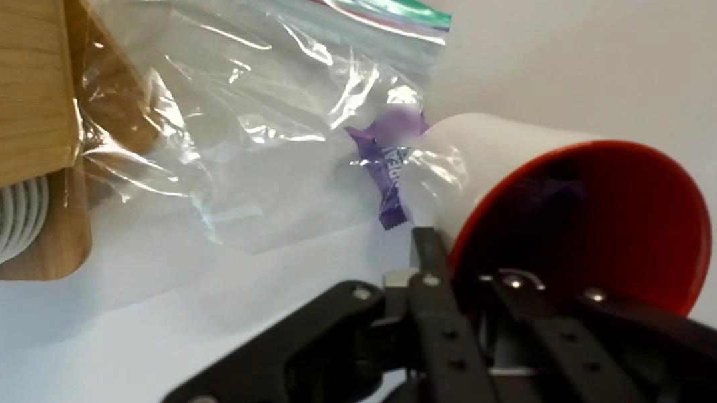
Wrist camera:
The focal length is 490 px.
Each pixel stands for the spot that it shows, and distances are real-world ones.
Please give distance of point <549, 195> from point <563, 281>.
3.9 cm.
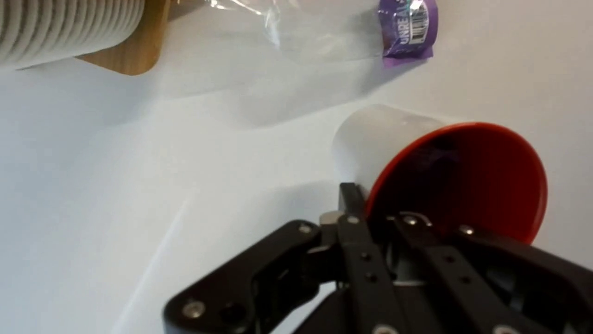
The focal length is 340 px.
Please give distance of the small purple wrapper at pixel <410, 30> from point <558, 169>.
21.4 cm.
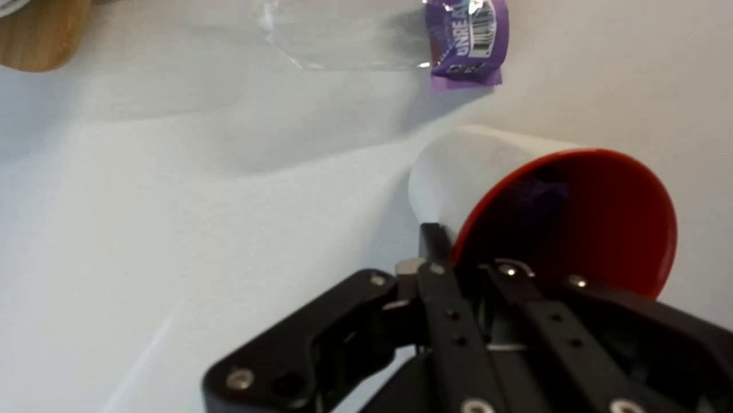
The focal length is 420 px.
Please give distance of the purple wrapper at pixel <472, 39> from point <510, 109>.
5.4 cm.
